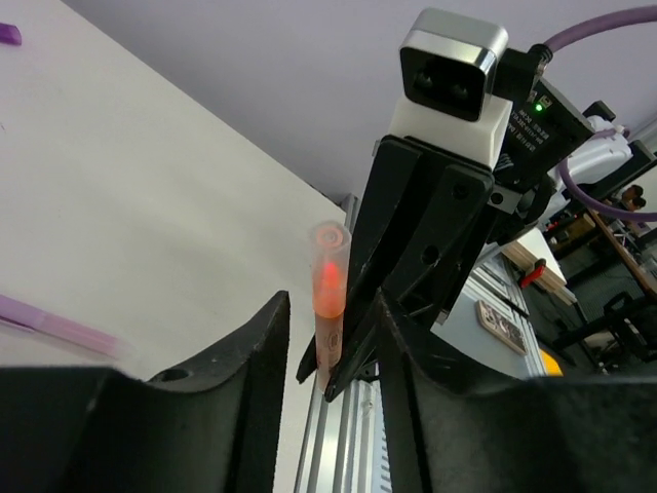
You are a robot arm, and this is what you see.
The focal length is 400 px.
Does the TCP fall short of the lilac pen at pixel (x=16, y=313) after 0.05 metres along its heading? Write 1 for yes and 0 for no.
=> 1
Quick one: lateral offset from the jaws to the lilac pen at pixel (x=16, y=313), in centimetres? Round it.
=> left by 24
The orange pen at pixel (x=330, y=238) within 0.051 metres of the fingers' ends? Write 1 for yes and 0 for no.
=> 1
